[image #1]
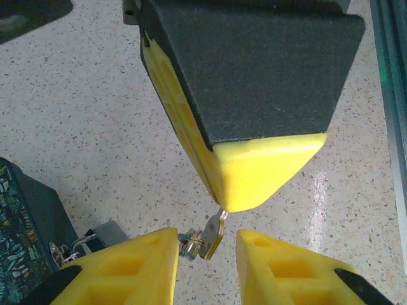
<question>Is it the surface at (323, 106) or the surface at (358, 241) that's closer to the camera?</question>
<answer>The surface at (323, 106)</answer>
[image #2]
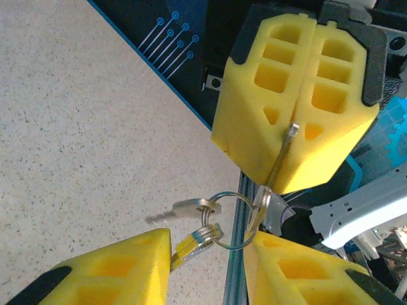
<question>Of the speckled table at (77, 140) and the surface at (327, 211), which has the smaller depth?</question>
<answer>The speckled table at (77, 140)</answer>
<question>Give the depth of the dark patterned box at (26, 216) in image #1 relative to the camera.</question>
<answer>Approximately 157 mm</answer>
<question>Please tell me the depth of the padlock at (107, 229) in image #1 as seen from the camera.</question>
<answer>Approximately 210 mm</answer>
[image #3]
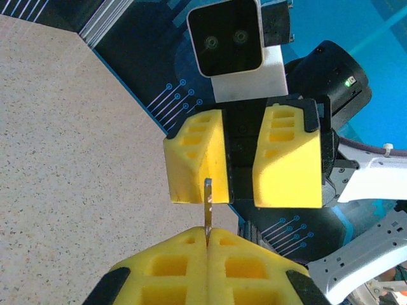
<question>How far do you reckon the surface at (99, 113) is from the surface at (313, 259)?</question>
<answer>Approximately 777 mm</answer>
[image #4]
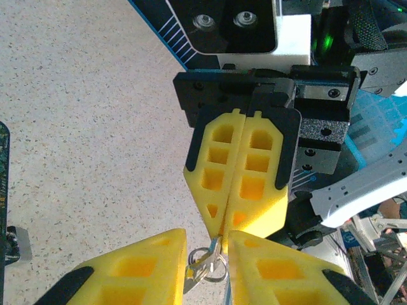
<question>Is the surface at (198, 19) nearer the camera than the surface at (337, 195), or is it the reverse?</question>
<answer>The surface at (198, 19)</answer>
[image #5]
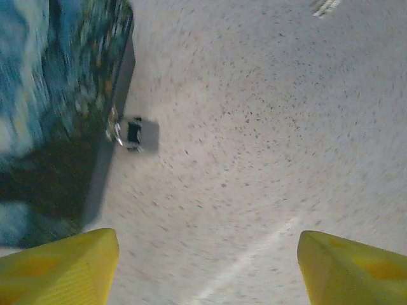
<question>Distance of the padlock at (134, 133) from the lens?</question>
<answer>Approximately 205 mm</answer>
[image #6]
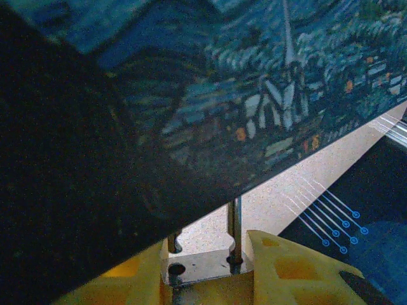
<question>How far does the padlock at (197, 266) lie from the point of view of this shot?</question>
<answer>Approximately 80 mm</answer>
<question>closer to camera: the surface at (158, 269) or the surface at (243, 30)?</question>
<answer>The surface at (243, 30)</answer>
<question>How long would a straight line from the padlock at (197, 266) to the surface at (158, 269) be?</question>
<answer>Approximately 17 mm</answer>
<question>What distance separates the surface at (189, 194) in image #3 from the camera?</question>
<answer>Approximately 104 mm</answer>
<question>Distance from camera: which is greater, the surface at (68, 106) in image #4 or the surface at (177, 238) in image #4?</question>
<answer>The surface at (68, 106) in image #4</answer>
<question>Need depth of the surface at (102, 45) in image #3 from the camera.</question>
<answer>Approximately 720 mm</answer>
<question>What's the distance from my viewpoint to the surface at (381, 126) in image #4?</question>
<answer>Approximately 681 mm</answer>
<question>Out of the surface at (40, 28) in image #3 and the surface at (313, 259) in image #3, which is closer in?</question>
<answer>The surface at (40, 28) in image #3</answer>
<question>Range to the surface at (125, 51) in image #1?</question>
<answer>Approximately 314 mm</answer>
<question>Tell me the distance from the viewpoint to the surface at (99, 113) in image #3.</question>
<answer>Approximately 521 mm</answer>
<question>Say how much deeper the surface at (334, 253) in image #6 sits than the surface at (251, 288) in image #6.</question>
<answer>Approximately 570 mm</answer>
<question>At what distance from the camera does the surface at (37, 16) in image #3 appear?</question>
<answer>Approximately 535 mm</answer>
